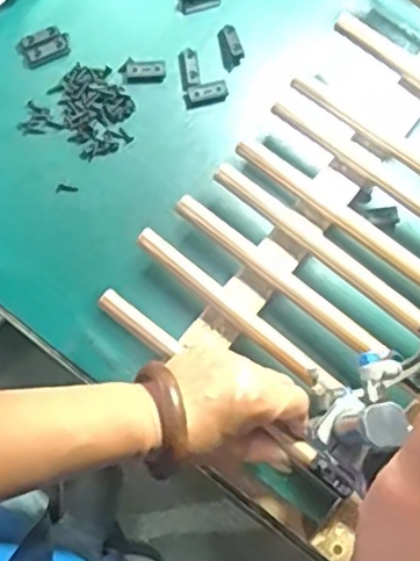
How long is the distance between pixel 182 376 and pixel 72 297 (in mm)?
156

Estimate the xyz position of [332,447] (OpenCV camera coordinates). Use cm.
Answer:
(6.1, 8.4, 35.5)

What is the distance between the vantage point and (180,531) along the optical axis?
1.328 metres

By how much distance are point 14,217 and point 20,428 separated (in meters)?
0.259

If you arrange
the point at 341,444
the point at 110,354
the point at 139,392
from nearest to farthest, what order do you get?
the point at 341,444, the point at 139,392, the point at 110,354

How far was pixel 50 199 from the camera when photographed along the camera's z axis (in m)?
0.609

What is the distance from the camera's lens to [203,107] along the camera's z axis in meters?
0.633

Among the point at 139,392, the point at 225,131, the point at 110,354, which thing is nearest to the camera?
the point at 139,392

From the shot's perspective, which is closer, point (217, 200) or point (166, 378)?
point (166, 378)

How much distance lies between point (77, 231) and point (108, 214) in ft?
0.103

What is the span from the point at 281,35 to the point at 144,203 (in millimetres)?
200

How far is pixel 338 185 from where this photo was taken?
1.884 feet

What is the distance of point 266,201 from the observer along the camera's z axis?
55.7 centimetres

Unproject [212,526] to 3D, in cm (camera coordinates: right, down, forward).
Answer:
(0.5, 46.8, 132.4)

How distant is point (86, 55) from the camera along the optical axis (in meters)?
0.634

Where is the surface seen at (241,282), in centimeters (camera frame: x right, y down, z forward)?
(2.4, 0.2, 55.2)

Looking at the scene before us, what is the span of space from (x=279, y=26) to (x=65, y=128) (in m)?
0.215

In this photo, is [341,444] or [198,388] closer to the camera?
[341,444]

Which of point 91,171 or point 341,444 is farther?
point 91,171

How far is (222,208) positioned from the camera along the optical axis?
2.029 feet

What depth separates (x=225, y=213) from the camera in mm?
620

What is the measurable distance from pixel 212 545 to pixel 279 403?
3.160ft

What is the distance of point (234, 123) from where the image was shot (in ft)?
2.067
